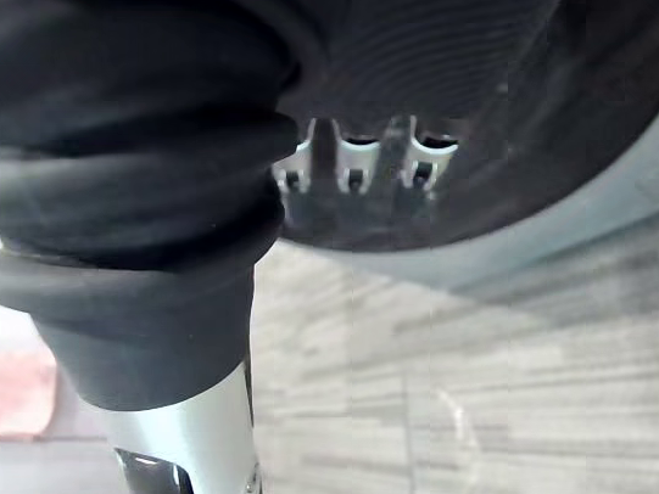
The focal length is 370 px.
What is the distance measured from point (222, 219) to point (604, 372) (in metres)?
0.676

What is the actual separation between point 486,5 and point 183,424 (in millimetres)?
128

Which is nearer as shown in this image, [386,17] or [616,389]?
[386,17]

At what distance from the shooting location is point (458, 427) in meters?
0.742

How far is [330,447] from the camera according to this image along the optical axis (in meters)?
1.077

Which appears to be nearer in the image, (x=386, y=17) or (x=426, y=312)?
(x=386, y=17)

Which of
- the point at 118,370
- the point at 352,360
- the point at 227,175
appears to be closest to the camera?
the point at 227,175

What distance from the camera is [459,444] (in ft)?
2.405

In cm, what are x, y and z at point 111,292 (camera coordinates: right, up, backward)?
(-4.2, -0.9, -7.1)

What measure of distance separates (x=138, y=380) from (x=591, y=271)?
682mm

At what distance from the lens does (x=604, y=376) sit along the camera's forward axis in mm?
545

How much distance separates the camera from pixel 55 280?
2.73 inches

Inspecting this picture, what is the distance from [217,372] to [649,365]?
2.106 feet

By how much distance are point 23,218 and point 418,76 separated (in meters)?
0.085

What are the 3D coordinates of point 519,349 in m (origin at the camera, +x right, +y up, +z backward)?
(0.350, -0.190, -0.664)

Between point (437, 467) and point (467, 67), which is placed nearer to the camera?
point (467, 67)

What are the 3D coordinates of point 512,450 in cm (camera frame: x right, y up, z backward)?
(32.7, -36.6, -64.3)

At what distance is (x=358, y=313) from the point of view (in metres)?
1.082

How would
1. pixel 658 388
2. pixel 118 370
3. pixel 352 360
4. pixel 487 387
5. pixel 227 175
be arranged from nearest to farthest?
1. pixel 227 175
2. pixel 118 370
3. pixel 658 388
4. pixel 487 387
5. pixel 352 360

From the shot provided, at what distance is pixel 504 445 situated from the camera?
65.6 centimetres

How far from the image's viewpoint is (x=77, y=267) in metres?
0.070

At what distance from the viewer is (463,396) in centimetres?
74.4
